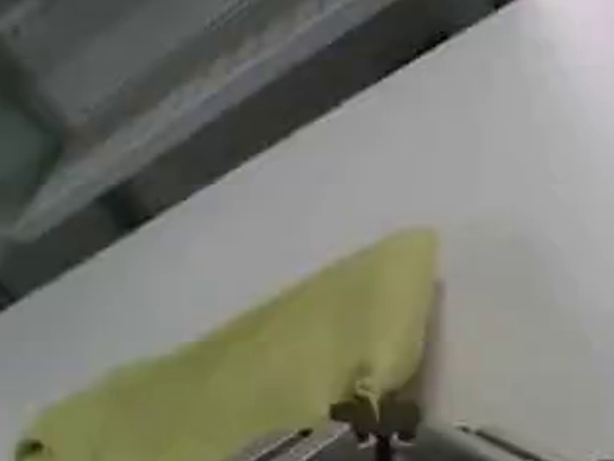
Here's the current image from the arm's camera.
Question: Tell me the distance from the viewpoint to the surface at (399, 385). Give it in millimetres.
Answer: 257 mm.

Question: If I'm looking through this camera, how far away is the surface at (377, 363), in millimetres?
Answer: 261 mm.

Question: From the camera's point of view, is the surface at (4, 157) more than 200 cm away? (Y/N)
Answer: N.

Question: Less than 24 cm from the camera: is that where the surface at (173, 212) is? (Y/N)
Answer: N.

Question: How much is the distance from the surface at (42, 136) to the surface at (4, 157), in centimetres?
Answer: 13.3 cm.

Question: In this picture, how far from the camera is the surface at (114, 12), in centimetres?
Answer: 131.9 cm.

